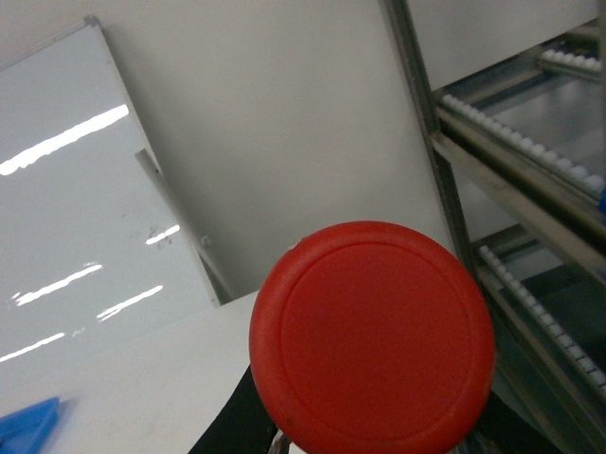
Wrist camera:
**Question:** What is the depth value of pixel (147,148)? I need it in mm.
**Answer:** approx. 871mm

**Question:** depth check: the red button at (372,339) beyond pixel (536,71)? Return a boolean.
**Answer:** false

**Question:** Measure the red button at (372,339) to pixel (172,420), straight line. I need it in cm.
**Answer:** approx. 69.8cm

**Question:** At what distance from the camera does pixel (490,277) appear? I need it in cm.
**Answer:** approx. 122.3cm

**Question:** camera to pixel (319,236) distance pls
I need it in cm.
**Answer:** approx. 6.4cm

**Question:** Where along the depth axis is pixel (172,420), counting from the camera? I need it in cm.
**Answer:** approx. 64.8cm

